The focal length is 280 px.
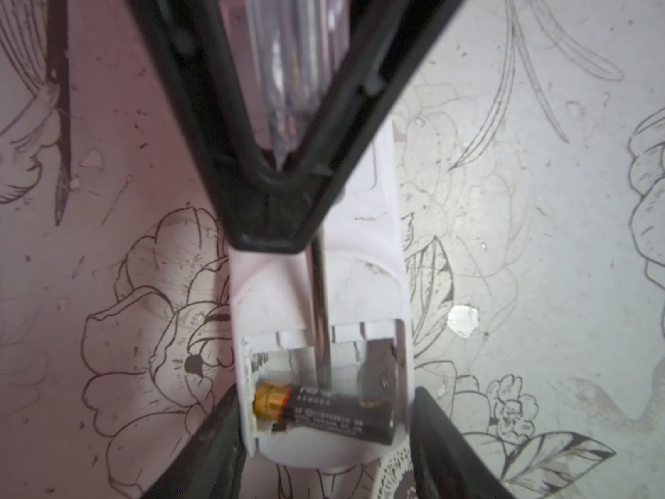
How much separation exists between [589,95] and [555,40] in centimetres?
2.4

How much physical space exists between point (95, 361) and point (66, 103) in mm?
85

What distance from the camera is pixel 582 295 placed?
11.2 centimetres

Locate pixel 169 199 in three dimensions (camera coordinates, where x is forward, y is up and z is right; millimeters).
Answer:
(98, 17, -58)

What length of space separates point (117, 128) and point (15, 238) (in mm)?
49

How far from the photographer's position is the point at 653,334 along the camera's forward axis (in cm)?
11.4

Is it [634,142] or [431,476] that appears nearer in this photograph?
[431,476]

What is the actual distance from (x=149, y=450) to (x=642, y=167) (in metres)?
0.211

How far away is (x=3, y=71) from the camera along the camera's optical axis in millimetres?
93

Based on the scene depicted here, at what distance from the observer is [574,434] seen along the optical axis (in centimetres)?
11.2

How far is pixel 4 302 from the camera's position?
94mm

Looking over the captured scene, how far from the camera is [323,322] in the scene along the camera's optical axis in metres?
0.082

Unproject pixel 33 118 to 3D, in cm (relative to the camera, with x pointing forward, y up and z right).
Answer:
(9.4, 4.2, -10.4)

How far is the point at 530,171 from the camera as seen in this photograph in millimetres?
109

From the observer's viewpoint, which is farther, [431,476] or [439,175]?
[439,175]

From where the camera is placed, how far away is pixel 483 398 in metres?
0.109

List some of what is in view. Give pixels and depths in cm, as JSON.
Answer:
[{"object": "screwdriver", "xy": [318, 302], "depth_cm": 7.9}, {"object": "white remote control", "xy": [354, 281], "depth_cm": 8.4}]
